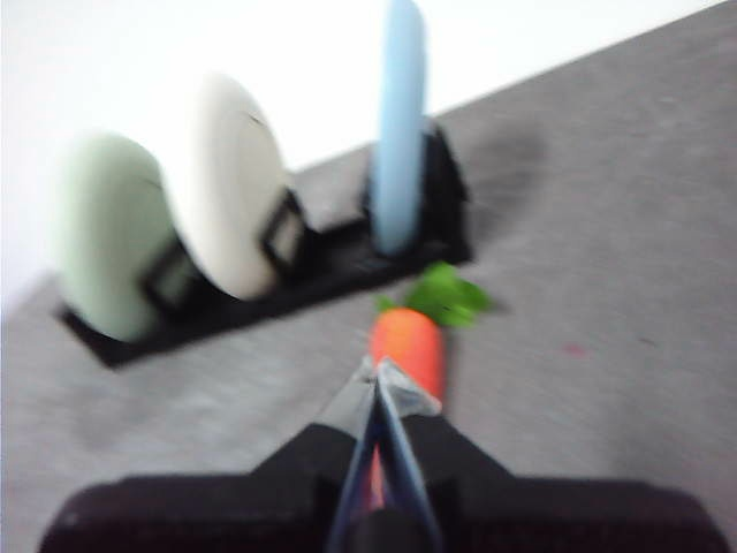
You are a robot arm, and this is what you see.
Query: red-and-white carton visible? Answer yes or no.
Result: No.
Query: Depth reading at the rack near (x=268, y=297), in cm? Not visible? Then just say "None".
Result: 46.5
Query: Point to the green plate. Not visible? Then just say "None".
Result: (x=103, y=230)
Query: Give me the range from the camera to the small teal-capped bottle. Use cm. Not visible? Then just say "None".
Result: None
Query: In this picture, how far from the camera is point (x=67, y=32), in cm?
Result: 73.5
